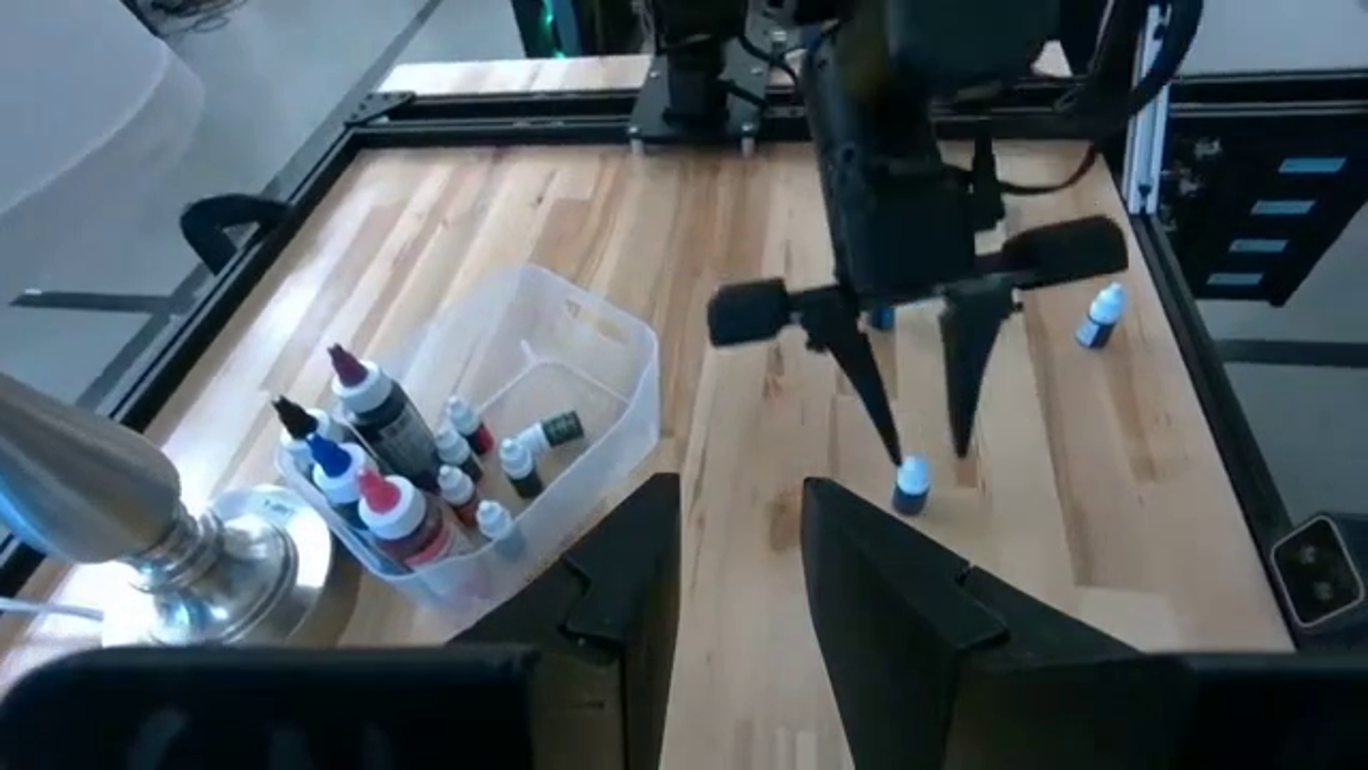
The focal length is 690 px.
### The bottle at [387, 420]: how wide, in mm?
31mm

